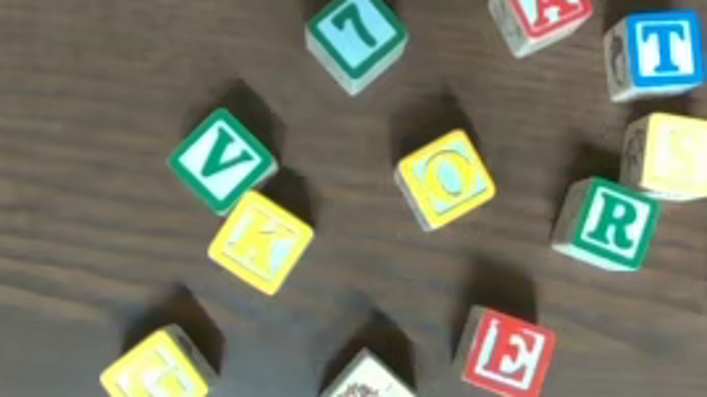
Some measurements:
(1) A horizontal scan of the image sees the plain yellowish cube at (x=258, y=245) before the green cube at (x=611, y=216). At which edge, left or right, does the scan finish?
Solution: Right
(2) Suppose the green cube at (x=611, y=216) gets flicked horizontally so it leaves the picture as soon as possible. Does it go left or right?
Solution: Right
